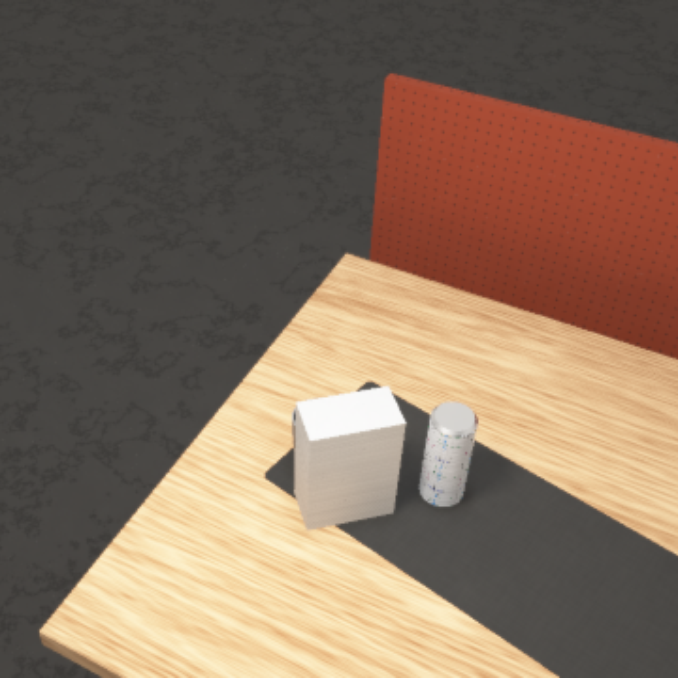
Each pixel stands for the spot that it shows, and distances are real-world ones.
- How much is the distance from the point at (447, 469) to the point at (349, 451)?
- 131 mm.
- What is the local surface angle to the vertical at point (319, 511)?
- 0 deg.
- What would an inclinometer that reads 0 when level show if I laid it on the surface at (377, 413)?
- 0 deg.
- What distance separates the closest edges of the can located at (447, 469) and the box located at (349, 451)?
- 40 mm.
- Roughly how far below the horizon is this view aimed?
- 42 deg.
